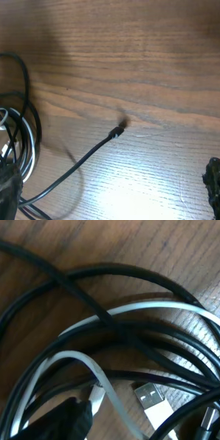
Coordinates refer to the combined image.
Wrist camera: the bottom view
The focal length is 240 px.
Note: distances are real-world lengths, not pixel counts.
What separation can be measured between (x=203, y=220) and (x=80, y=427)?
0.109 metres

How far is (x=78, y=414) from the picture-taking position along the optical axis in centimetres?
8.2

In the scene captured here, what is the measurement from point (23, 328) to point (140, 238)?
0.242 feet

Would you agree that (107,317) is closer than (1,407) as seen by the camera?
Yes

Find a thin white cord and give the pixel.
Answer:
(144, 305)

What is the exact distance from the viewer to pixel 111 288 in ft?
0.407

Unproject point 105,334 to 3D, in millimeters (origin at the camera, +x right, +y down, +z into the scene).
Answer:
(-2, 2, 127)

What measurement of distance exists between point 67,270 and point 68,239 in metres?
0.015

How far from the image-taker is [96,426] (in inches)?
5.50

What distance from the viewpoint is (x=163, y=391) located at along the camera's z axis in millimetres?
134

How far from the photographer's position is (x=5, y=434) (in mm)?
133

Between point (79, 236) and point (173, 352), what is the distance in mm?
75

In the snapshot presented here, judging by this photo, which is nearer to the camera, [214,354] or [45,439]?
[45,439]

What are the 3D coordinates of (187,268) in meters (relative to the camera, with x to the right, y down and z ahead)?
(0.040, -0.032, 0.119)

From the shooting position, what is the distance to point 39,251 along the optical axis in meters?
0.123

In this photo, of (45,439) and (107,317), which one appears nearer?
(45,439)

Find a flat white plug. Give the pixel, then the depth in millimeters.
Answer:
(147,397), 133 millimeters

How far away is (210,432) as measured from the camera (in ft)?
0.412

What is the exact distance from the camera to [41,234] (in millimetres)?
122
